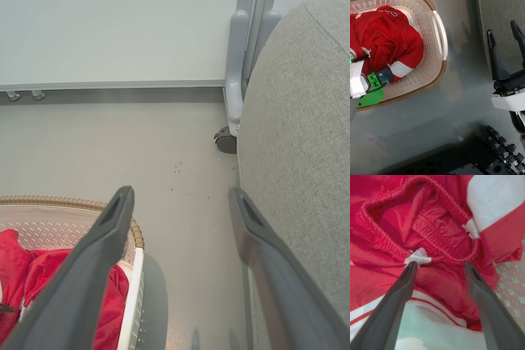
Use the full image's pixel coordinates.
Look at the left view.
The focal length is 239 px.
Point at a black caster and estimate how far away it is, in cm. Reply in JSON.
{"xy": [225, 142], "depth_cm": 53.8}
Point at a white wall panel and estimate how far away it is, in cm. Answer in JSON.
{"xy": [55, 39], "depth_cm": 56.9}
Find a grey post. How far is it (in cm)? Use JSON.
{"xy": [238, 63], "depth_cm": 56.7}
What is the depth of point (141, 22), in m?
0.531
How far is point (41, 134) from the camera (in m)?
0.647
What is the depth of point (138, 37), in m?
0.556
